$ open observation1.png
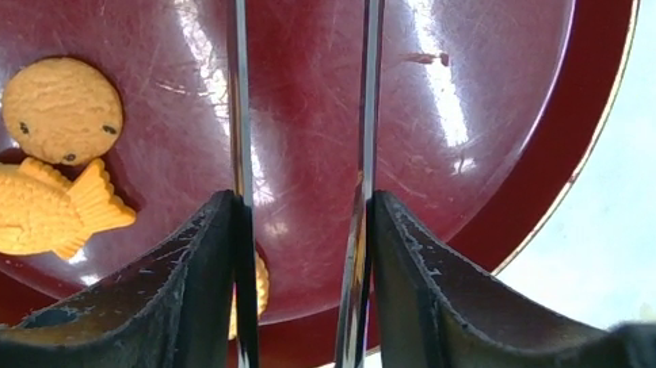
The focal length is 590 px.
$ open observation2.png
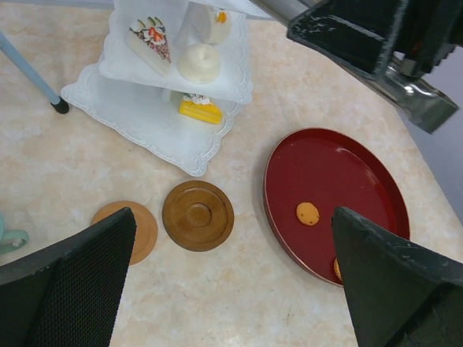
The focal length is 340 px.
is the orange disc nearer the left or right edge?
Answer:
Left.
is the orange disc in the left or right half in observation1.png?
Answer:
Left.
